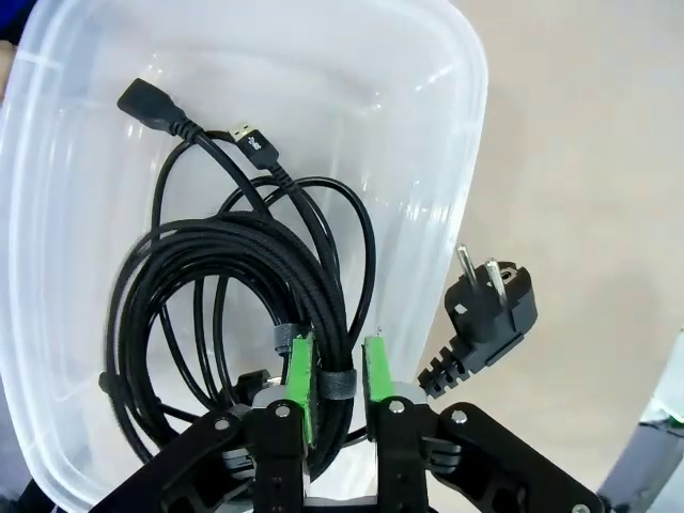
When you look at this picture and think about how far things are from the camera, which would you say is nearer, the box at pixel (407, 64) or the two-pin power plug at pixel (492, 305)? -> That's the two-pin power plug.
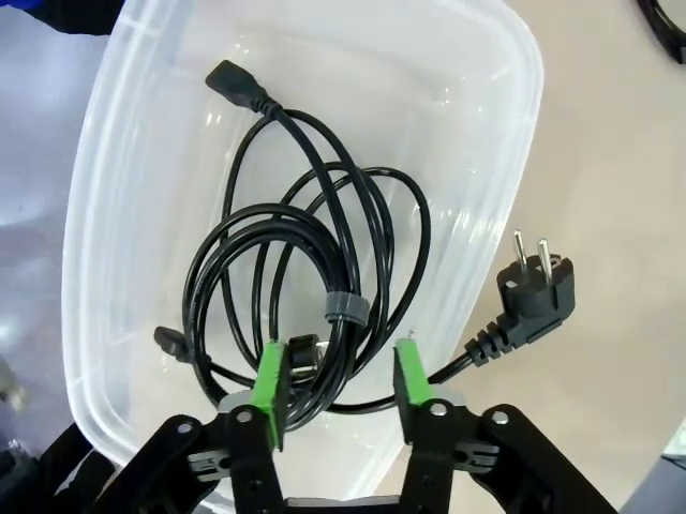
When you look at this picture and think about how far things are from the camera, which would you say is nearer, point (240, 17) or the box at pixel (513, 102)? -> That's the box at pixel (513, 102).
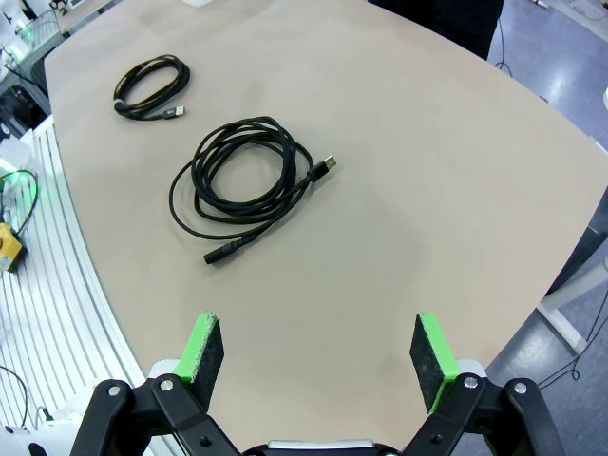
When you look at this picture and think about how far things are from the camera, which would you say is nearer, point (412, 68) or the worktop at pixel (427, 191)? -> That's the worktop at pixel (427, 191).
